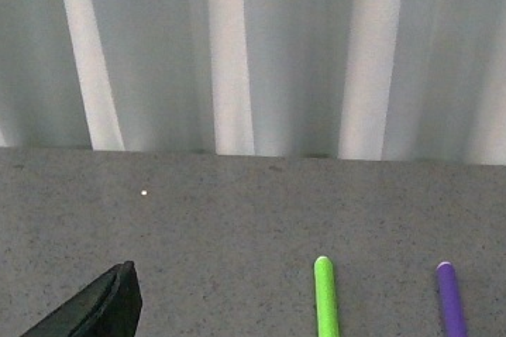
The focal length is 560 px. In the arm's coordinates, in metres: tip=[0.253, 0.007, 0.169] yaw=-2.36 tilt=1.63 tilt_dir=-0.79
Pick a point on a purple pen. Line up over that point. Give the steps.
Purple pen: at (454, 330)
Where the gripper would land: below the picture
Gap right in the picture ≈ 0.111 m
Gap up in the picture ≈ 0.251 m
Picture right, in the arm's axes = (cos(yaw), sin(yaw)) = (cos(-2.36), sin(-2.36)) = (-0.710, -0.704)
Picture up, in the arm's axes = (-sin(yaw), cos(yaw)) = (0.704, -0.710)
Move = gap right · picture right + gap up · picture up = 0.111 · (-0.710, -0.704) + 0.251 · (0.704, -0.710) = (0.098, -0.256) m
Target = tip + move = (0.253, 0.007) + (0.098, -0.256) = (0.351, -0.249) m
Distance to move = √(0.098² + (-0.256)²) = 0.274 m
Lined up to begin with (within 0.02 m)? 0.274 ≥ 0.02, so no
